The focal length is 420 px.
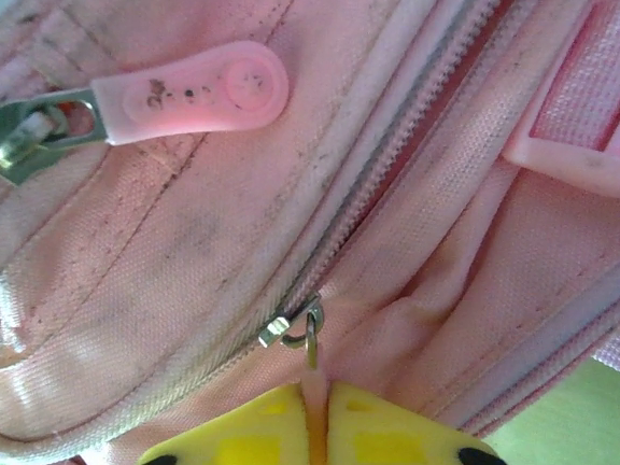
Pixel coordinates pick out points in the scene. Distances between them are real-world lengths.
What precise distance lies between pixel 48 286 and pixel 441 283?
0.08m

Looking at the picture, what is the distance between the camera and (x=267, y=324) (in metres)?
0.09

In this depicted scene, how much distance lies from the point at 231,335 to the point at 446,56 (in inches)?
2.72

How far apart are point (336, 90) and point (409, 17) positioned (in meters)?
0.02

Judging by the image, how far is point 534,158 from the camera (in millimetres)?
82

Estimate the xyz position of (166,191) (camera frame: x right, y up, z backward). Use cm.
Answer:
(-2.8, 0.8, -8.3)

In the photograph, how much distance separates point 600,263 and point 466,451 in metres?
0.05

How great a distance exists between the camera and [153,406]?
0.09 meters

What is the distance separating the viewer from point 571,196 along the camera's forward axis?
0.279 ft

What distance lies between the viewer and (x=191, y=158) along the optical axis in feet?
0.27

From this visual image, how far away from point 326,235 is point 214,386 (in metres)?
0.05

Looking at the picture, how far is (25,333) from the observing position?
85 millimetres

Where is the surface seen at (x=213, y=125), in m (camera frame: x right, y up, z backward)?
(-0.018, 0.020, -0.077)

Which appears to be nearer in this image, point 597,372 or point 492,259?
point 492,259

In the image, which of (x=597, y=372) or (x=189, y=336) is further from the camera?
(x=597, y=372)

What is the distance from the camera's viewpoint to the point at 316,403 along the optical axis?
0.08 metres

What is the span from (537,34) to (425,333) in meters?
0.06

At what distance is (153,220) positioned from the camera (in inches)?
3.28

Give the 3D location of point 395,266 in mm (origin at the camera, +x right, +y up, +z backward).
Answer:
(18, -7, -90)

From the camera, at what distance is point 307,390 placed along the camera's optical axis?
3.26 inches

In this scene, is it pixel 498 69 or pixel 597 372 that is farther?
pixel 597 372
